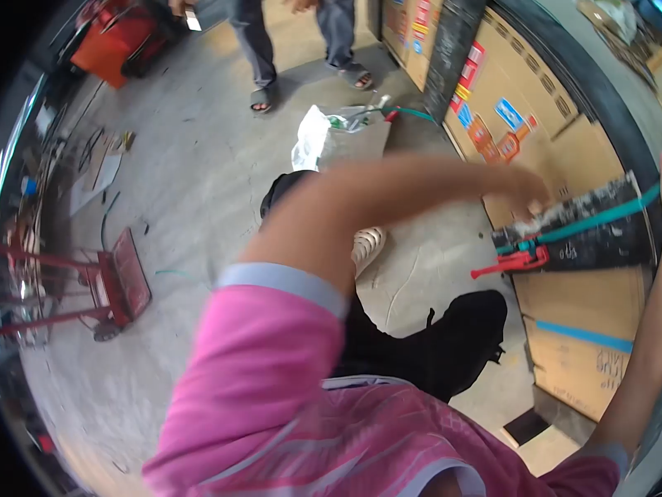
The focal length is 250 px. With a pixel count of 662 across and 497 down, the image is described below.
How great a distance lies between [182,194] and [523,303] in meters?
1.370

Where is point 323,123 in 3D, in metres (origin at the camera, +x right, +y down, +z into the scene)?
(-0.035, -0.431, 0.802)

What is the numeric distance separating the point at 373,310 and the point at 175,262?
0.805 metres

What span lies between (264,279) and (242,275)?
2.0 cm

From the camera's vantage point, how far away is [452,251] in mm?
759

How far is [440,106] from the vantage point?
2.275 ft

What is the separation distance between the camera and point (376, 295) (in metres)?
0.780

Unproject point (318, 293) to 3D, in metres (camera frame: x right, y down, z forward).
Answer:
(-0.008, 0.030, 0.167)

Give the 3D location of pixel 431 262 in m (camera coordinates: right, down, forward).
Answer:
(0.321, 0.046, 0.765)

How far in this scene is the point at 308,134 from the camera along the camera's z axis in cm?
84.3

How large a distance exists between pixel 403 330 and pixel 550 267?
49.8 cm

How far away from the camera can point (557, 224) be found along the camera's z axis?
1.235 ft

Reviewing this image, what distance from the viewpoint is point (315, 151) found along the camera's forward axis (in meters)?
0.849

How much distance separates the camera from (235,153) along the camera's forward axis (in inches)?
37.05

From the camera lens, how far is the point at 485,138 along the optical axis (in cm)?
55.7

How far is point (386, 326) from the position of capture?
0.775m
